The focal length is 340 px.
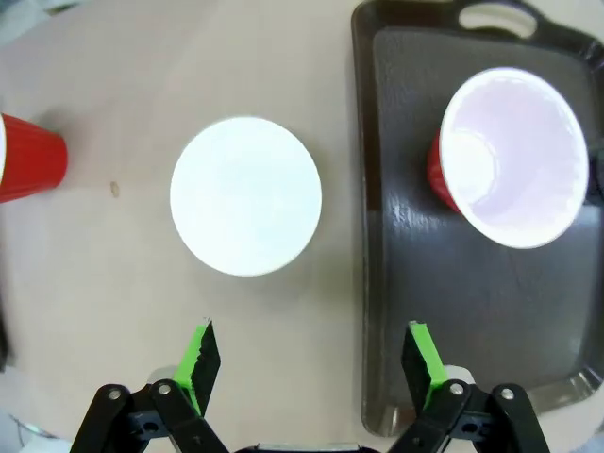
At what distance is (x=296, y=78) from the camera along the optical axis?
277 millimetres

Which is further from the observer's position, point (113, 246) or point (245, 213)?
point (113, 246)

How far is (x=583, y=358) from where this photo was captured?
279 mm

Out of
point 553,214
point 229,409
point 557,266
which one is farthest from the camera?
point 229,409

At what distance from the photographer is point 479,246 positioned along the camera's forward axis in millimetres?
277

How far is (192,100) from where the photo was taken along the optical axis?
286mm

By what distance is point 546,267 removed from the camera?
0.897 feet

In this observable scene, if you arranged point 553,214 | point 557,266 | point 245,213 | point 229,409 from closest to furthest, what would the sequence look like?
point 553,214 < point 245,213 < point 557,266 < point 229,409

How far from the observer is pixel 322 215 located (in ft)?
0.945

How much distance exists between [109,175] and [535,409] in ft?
1.663

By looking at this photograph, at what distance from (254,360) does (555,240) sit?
0.316 m

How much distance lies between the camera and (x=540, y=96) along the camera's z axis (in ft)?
0.511

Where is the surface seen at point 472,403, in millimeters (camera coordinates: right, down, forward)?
(52, 53, 88)

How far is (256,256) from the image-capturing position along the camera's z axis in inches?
9.61

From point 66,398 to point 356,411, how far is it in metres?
0.377

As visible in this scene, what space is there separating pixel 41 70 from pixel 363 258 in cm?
43.0

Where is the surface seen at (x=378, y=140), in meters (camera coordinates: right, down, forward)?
(0.064, -0.078, 0.275)

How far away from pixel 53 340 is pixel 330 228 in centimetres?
36.6

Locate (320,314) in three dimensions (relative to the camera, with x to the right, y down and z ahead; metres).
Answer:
(0.016, 0.072, 0.298)

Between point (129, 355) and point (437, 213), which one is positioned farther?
point (129, 355)

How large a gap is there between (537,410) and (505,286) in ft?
0.504

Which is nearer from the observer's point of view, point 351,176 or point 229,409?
point 351,176

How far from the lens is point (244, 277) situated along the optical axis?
0.985 ft
